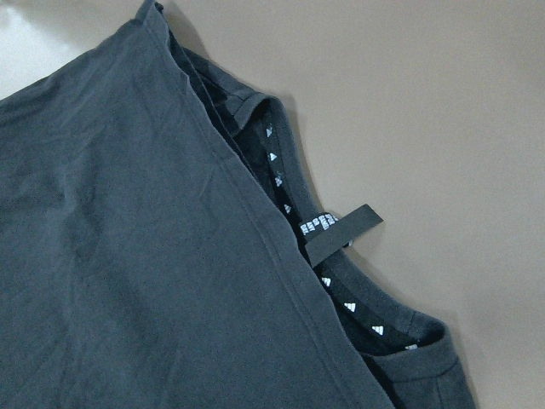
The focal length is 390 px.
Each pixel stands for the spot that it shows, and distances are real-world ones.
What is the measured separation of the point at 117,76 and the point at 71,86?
47mm

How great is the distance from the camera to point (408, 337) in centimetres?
21.1

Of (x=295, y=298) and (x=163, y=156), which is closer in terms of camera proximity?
(x=295, y=298)

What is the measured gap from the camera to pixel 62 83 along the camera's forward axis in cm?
36.2

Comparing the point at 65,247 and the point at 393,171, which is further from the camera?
the point at 65,247

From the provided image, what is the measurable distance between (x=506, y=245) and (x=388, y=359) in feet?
0.292

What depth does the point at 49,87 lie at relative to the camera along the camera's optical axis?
1.187ft

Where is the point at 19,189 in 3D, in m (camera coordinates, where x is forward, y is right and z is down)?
(0.338, -0.219, -0.012)

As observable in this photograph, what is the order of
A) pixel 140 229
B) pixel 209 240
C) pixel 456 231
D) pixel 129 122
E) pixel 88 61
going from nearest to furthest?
pixel 456 231 < pixel 209 240 < pixel 140 229 < pixel 129 122 < pixel 88 61

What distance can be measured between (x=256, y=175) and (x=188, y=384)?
0.471 ft

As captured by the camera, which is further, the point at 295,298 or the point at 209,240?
the point at 209,240

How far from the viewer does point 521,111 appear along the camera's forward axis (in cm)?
23.2

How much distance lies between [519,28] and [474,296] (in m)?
0.170

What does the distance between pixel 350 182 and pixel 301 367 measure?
0.117 metres

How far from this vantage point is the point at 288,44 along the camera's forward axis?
312mm

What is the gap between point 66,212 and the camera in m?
0.317

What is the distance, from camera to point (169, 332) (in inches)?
10.23

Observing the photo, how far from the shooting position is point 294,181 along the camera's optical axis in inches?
10.49

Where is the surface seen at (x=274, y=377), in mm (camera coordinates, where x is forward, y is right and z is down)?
(228, 1, 101)

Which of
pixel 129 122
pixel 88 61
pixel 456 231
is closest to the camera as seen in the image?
pixel 456 231

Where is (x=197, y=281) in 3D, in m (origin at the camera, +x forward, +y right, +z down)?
(0.264, -0.051, 0.053)

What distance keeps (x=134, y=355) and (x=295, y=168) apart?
166 millimetres

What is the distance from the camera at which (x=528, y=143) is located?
0.225 meters
